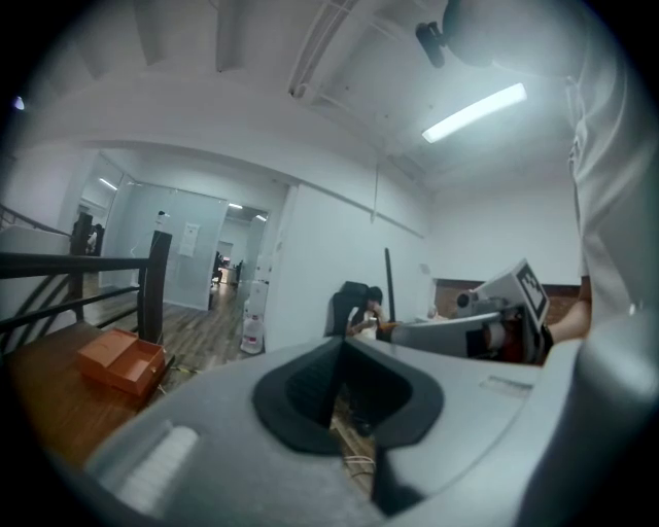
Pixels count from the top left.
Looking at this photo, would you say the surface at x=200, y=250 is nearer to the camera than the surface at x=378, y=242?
No
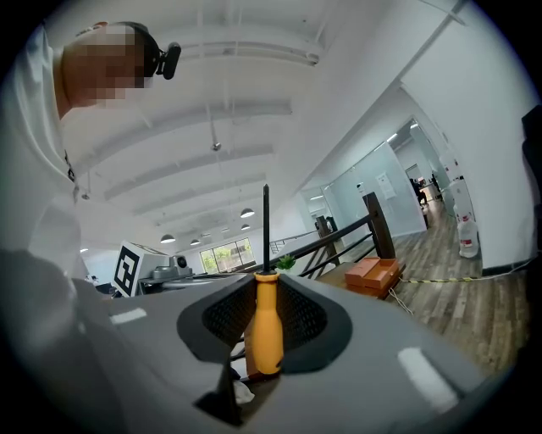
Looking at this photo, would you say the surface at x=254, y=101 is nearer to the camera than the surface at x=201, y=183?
Yes
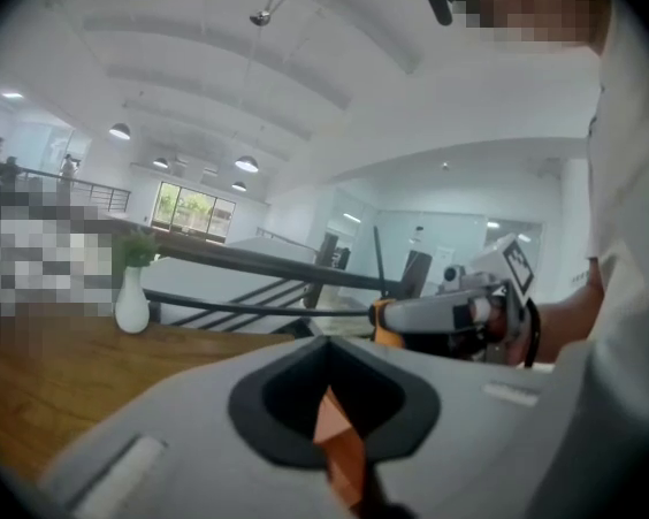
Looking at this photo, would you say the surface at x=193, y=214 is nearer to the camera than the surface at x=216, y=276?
No
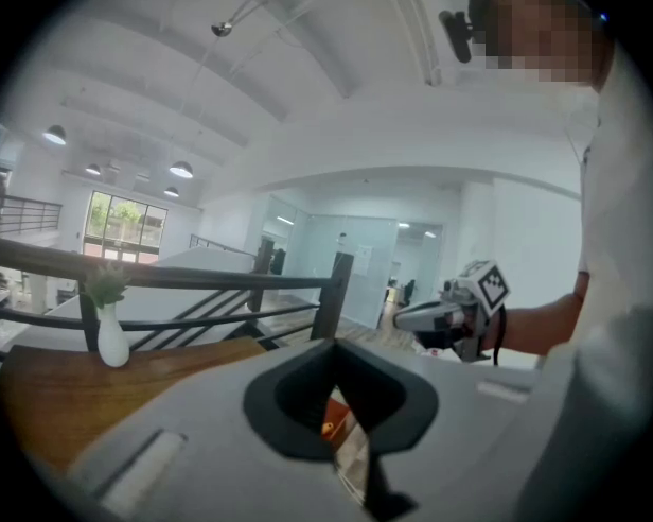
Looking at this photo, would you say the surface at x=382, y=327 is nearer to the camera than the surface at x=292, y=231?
Yes
